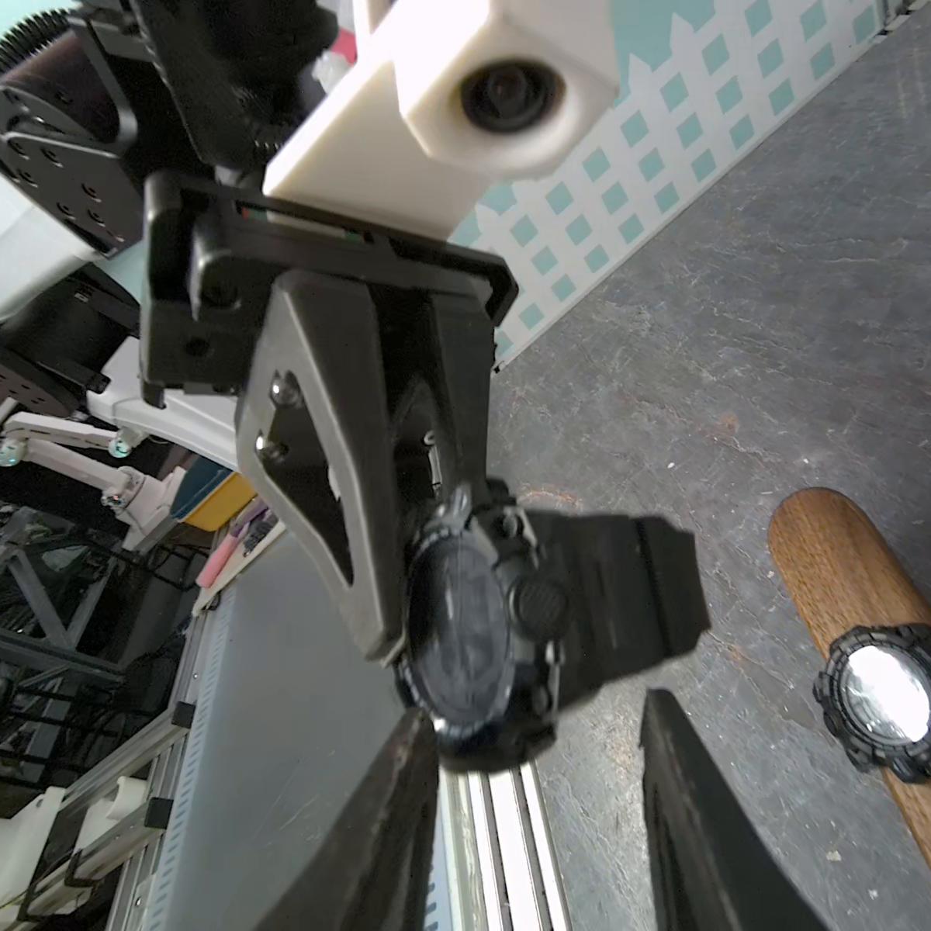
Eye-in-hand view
Left or right of the claw is the chunky black watch near (909, 683)? -> right
How far does the arm still need to advance before the fingertips are even with the chunky black watch near (909, 683)? Give it in cm. Number only. -> 8.7
